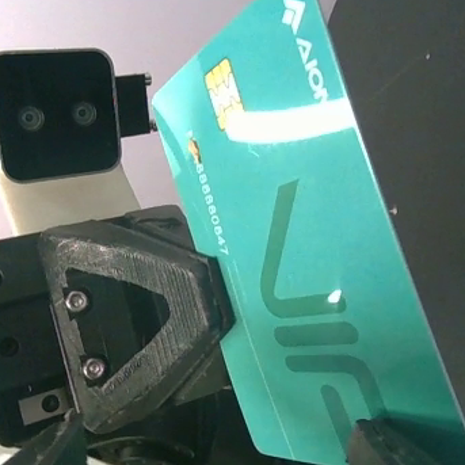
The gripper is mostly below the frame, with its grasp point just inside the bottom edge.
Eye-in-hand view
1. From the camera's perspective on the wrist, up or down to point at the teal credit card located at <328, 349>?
Go up to aim at the teal credit card located at <328, 349>.
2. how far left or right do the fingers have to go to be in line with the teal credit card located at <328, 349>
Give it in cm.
Should be 1.9 centimeters to the right.
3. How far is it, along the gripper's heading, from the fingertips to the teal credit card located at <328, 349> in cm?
About 0.8 centimeters.
